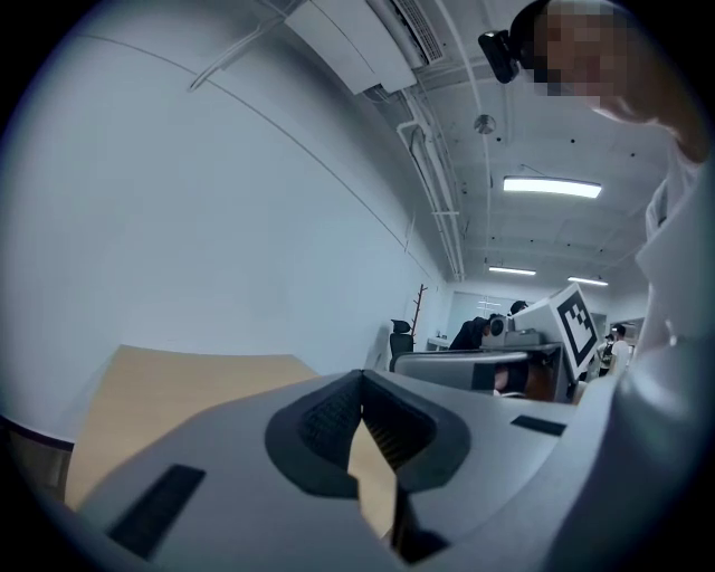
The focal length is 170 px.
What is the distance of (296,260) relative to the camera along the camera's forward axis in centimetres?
102.9

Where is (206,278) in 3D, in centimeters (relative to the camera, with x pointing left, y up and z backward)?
(71.7, 4.1, -64.1)

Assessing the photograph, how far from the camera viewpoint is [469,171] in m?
2.016

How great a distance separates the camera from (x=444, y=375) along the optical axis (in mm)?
100

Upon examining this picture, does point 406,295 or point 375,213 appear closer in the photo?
point 375,213

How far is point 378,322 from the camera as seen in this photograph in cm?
190.5

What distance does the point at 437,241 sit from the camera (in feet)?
10.988

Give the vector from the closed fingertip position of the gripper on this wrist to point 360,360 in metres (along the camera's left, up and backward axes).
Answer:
(-0.019, -0.732, -1.619)

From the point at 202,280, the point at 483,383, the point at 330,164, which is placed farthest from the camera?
the point at 330,164

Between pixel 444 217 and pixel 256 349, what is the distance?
262.2cm

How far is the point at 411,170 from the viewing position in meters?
1.984

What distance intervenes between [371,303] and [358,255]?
54.6cm

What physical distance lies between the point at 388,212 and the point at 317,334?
1.457 metres

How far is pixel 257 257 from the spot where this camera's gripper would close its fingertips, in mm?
937

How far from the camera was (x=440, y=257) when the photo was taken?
12.131 ft

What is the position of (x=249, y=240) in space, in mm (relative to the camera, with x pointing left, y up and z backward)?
(569, 246, -785)

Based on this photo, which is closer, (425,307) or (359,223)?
(359,223)

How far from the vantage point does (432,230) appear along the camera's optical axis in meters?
3.052

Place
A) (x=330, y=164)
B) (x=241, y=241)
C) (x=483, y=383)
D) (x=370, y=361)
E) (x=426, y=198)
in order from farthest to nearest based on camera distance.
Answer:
1. (x=426, y=198)
2. (x=370, y=361)
3. (x=330, y=164)
4. (x=241, y=241)
5. (x=483, y=383)

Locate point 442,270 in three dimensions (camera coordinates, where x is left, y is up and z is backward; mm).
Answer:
(-2171, 421, -4025)

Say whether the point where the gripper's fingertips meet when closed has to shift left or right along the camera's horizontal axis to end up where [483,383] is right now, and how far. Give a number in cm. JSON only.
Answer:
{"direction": "right", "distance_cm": 7.2}

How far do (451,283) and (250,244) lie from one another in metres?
5.018

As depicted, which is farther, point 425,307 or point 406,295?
point 425,307

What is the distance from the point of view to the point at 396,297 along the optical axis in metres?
2.188

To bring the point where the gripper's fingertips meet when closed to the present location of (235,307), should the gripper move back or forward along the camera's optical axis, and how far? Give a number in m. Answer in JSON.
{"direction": "forward", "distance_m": 0.658}

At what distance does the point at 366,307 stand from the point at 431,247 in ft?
7.137

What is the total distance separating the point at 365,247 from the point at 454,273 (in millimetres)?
3482
